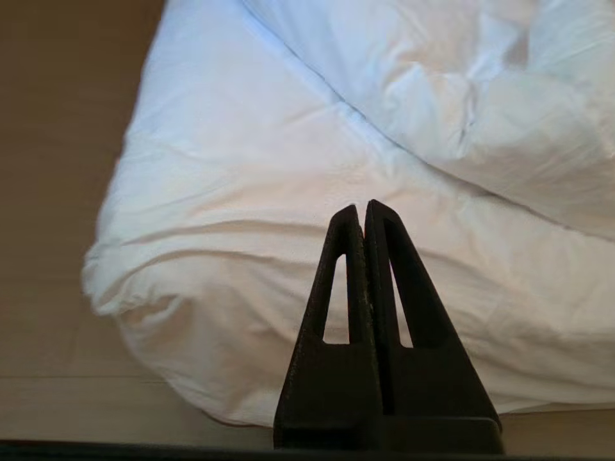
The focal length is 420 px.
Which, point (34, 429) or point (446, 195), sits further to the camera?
point (34, 429)

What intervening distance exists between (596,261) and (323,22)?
18.28 inches

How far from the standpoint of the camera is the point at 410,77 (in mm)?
493

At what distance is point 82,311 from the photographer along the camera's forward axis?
872mm

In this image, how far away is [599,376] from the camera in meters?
0.58

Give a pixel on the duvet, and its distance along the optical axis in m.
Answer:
[524,129], 0.422 m

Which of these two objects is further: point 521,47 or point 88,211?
point 88,211

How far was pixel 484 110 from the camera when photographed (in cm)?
45.0

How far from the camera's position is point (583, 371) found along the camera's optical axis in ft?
1.84

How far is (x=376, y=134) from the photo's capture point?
1.765 ft

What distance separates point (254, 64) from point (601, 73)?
1.308 feet

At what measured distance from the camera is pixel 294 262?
40.5 cm

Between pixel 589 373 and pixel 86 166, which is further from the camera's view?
pixel 86 166

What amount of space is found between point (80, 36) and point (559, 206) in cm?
143.0

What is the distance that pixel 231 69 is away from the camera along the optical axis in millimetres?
538

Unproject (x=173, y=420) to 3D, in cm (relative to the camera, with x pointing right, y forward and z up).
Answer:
(-25.4, 79.5, -36.1)

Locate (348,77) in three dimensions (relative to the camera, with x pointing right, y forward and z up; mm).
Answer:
(52, 527, 193)

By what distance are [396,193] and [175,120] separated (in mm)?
261
